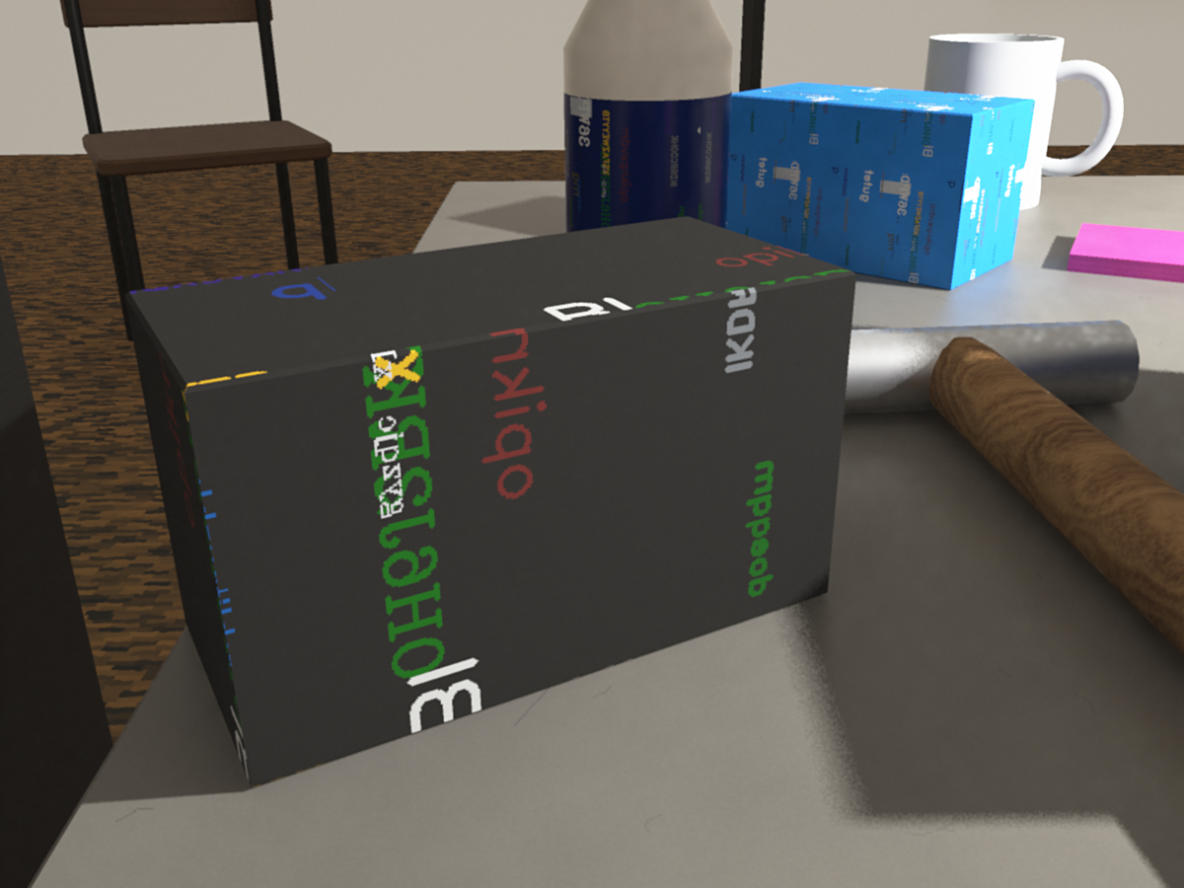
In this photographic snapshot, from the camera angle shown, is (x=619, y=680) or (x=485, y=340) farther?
(x=619, y=680)

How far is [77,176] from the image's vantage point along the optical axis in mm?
4450

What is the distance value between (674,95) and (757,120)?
158mm

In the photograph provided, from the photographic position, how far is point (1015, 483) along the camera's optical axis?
11.29 inches

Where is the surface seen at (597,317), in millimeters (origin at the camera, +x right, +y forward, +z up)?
(1, 196, 23)

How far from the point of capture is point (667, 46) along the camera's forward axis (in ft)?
1.196

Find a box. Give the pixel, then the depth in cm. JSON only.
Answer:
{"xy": [486, 469], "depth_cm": 19.5}

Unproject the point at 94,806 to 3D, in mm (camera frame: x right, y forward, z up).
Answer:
(-87, 192, -63)

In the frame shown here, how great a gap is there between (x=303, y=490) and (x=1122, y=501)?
0.177 m

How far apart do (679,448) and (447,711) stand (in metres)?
0.068

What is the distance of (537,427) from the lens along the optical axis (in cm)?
19.7

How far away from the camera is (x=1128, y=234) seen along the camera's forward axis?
0.539 m

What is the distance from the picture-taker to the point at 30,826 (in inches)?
31.09

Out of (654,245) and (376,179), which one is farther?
(376,179)

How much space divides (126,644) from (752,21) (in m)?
2.473

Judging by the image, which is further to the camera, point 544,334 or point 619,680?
point 619,680

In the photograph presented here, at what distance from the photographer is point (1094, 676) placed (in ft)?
0.733

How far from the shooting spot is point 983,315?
44.7 centimetres
